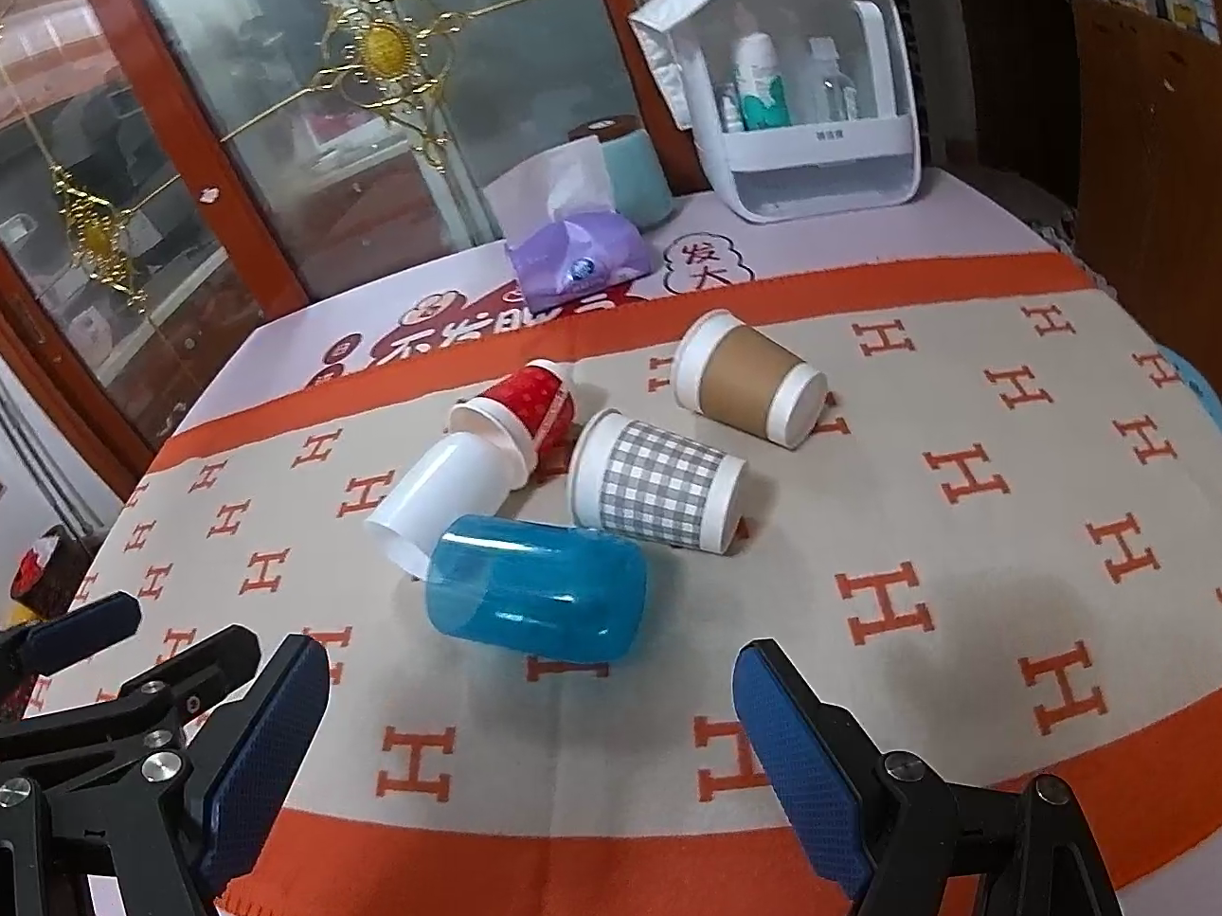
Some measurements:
> Find the teal roll. Give the pixel, then the depth in metres. If something is missing from the image, reply none.
(633, 173), 0.601 meters
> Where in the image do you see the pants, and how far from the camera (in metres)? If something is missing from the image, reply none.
none
> What is the length of the grey checked cup at its widest or tallest, whichever is longer in metres? If something is missing from the image, reply none.
0.095
> At which pixel can you see a white cup, and how far away, in metres? If something is missing from the image, reply none.
(439, 491), 0.369 meters
> Where in the image do you see the red cup, and how far from the camera (in metres)? If something is missing from the image, reply none.
(519, 405), 0.392 meters
